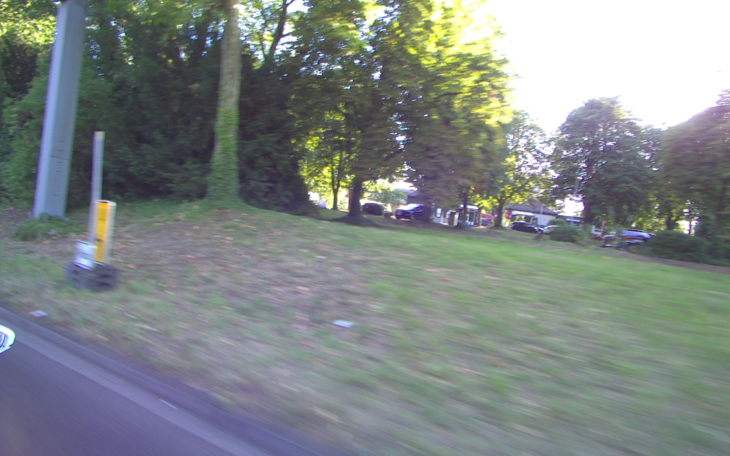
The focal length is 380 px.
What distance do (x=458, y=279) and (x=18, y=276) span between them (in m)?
6.77

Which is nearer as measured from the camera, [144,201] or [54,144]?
[54,144]

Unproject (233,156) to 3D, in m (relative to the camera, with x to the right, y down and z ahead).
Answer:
(-3.60, -2.13, 10.14)

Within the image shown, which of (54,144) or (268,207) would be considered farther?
(268,207)

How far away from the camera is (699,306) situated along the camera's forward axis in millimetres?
5264

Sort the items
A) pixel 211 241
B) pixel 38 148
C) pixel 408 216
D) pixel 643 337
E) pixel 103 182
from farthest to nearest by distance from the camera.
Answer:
pixel 408 216 > pixel 103 182 > pixel 38 148 > pixel 211 241 > pixel 643 337

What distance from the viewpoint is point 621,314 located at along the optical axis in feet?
16.2

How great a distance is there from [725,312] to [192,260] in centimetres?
860

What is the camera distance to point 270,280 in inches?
240

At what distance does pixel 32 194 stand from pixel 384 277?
10763mm

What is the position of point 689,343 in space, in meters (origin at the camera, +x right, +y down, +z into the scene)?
(3.64, 1.14, 4.23)

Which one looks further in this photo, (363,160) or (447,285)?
(363,160)

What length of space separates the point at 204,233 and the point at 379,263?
4364mm

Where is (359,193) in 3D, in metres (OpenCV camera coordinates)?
(-0.34, -2.02, 17.45)

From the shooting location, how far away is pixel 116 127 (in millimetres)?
11323

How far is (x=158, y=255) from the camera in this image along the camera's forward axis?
24.6ft

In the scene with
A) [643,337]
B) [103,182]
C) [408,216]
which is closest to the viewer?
[643,337]

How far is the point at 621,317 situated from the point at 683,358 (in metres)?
0.96

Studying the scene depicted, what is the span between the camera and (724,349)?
4105mm

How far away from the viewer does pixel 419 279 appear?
20.3ft

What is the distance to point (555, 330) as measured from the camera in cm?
460

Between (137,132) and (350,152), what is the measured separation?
27.7ft

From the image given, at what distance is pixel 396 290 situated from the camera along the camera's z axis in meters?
5.66
